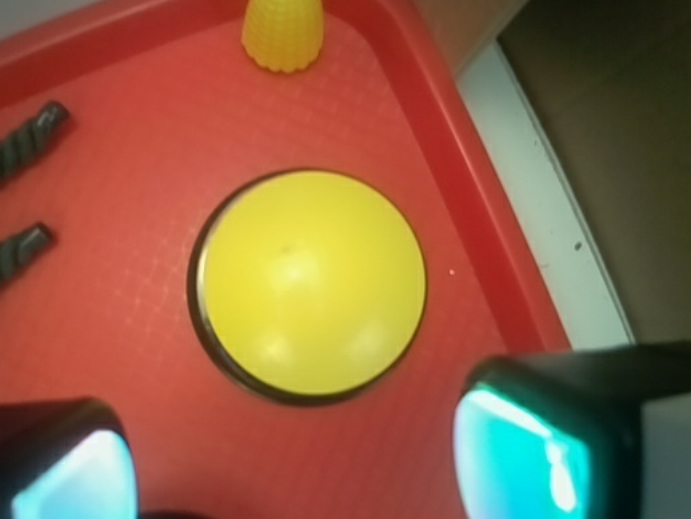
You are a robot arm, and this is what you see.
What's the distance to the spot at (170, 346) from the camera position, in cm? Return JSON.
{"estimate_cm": 16.0}
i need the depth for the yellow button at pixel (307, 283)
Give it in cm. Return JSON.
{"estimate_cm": 13.1}
